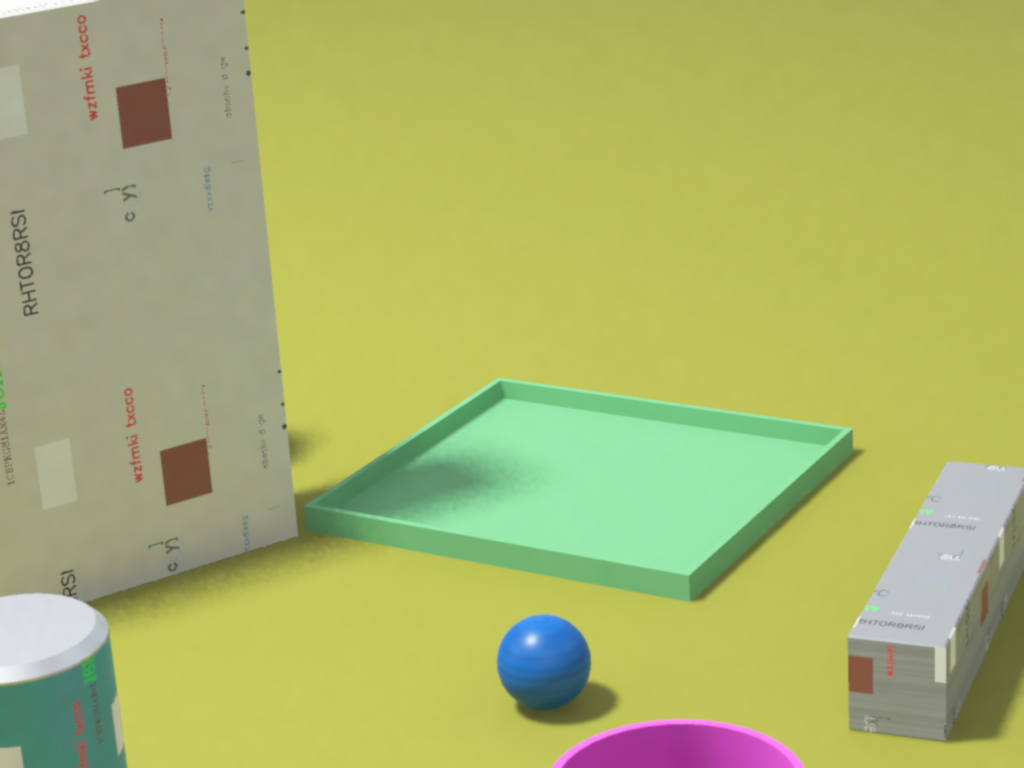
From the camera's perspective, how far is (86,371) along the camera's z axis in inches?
44.69

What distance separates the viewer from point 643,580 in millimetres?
1137

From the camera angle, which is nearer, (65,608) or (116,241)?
(65,608)

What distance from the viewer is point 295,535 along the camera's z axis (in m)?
1.223

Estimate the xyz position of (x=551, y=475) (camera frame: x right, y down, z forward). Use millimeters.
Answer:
(20, 47, 1270)

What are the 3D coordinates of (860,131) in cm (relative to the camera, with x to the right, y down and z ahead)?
(26.5, -19.2, 187.3)

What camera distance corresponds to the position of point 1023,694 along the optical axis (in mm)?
1026

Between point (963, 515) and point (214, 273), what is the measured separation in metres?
0.363

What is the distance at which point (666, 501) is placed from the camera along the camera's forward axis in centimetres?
123.0

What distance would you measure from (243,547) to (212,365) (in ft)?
0.317

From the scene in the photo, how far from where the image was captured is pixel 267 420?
1.196 m

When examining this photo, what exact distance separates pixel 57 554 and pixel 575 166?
766 mm

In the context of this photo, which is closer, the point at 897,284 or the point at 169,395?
the point at 169,395

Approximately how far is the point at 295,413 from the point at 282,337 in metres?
0.133

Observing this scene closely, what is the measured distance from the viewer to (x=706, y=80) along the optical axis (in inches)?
80.87

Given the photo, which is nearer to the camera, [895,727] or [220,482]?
[895,727]

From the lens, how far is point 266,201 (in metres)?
1.794
